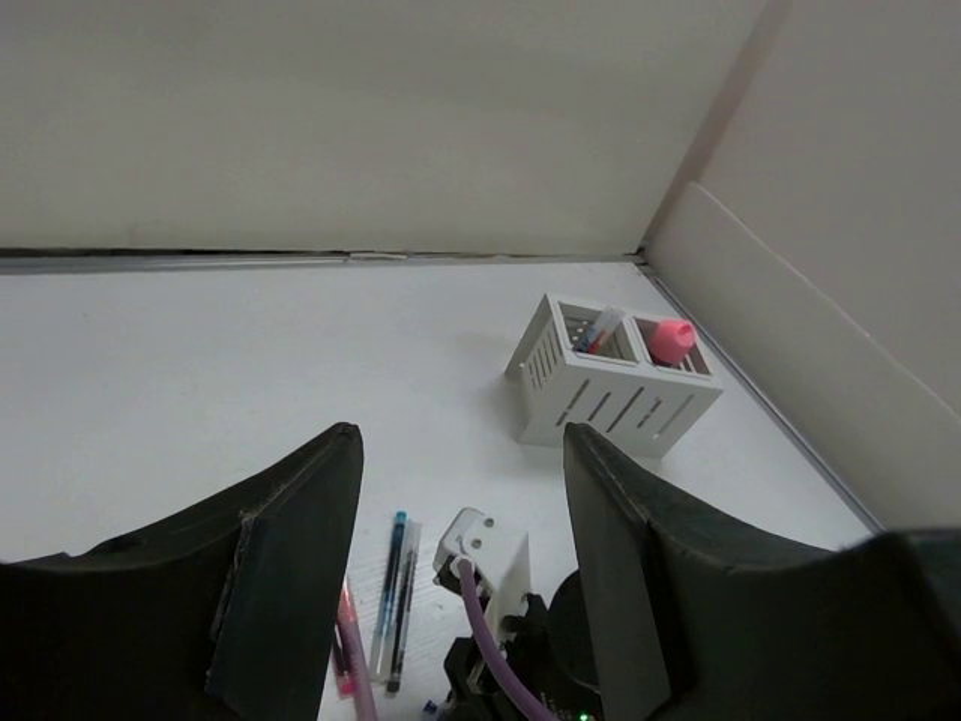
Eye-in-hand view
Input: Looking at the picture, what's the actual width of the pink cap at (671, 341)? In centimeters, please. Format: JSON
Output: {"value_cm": 4.2}
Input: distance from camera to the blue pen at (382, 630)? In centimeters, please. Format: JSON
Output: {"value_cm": 45.5}
